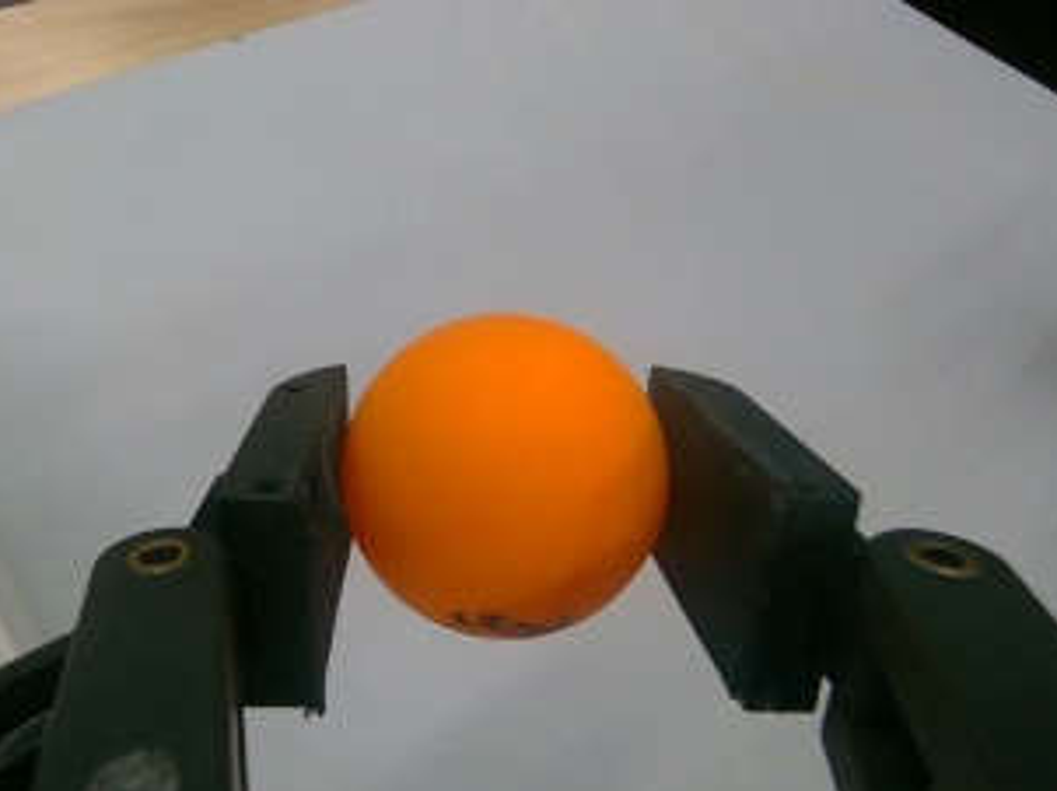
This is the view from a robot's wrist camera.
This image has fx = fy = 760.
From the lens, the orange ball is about 82 mm away.
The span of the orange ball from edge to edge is 38 mm.
